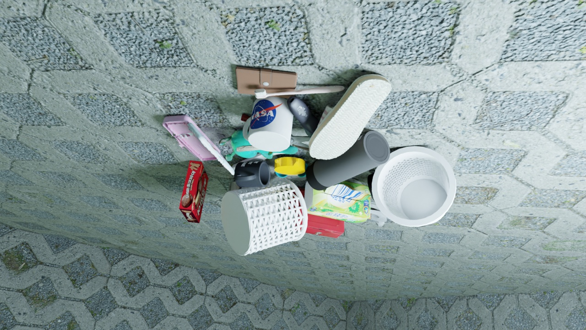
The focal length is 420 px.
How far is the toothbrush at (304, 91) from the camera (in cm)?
84.2
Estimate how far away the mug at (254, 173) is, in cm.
115.7
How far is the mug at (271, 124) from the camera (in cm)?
92.7
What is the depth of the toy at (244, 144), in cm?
103.8
